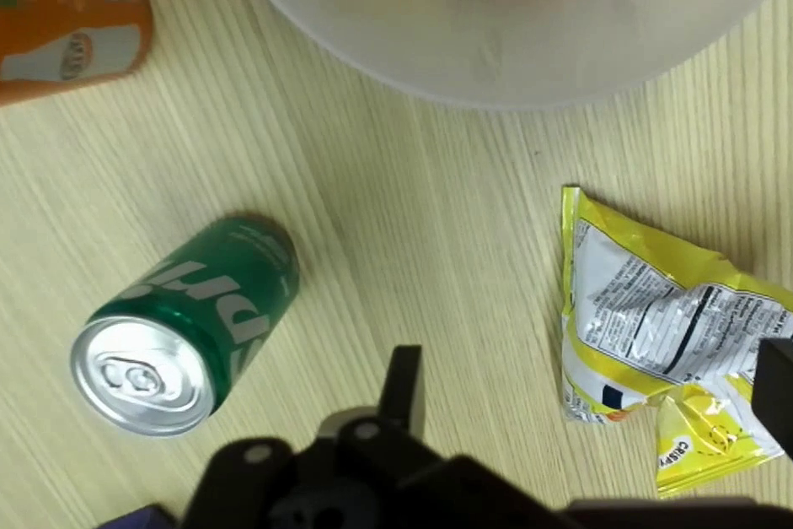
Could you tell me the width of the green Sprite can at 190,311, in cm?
5.6
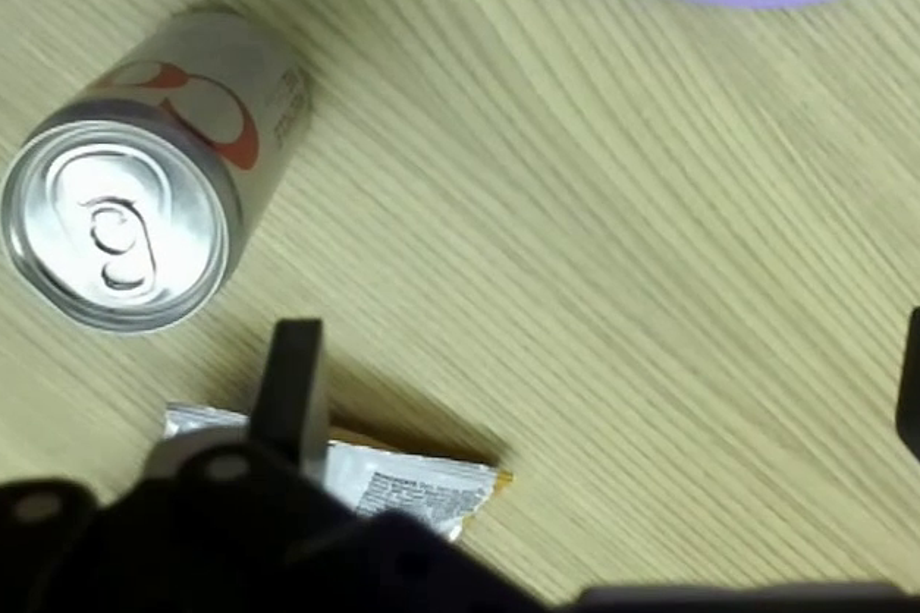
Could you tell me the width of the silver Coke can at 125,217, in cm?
5.0
